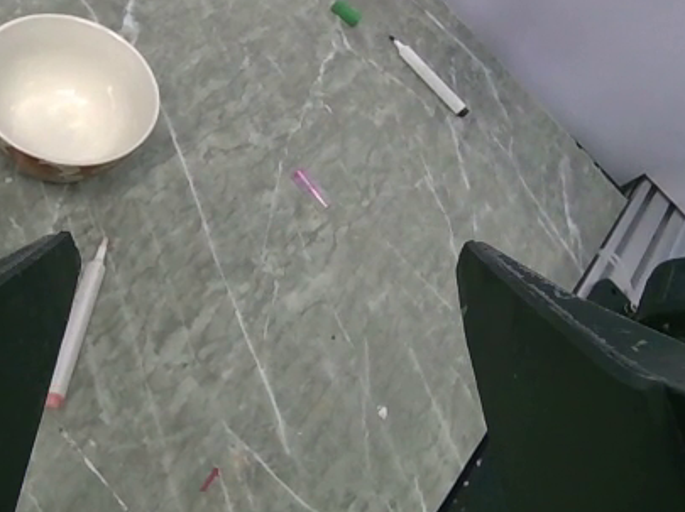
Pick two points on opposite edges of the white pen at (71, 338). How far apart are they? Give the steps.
Physical size ≈ 11.0 cm
Opposite edges: (49, 408), (104, 239)
Size in the image = √((104 − 49)² + (408 − 239)²) = 178 px
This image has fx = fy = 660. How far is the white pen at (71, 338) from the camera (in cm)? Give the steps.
Depth = focal length × physical size ÷ size in the image = 660 × 11.0 ÷ 178 = 40.8 cm
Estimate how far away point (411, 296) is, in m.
0.538
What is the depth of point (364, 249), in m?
0.540
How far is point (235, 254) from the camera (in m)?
0.486
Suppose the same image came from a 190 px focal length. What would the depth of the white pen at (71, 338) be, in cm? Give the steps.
Depth = focal length × physical size ÷ size in the image = 190 × 11.0 ÷ 178 = 11.7 cm
